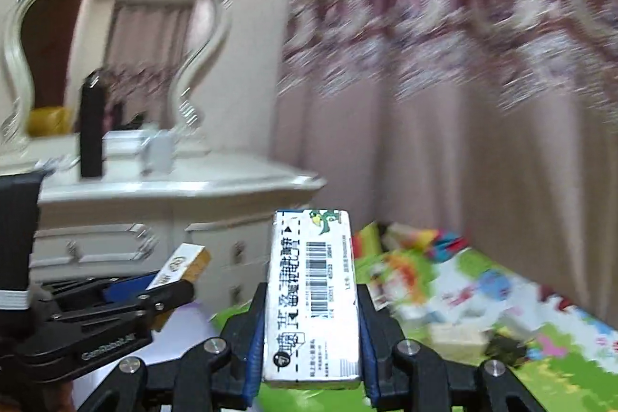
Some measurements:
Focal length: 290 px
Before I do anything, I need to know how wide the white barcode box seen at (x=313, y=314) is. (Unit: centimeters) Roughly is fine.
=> The white barcode box seen at (x=313, y=314): about 3 cm.
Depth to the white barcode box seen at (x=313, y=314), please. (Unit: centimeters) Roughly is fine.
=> About 10 cm.
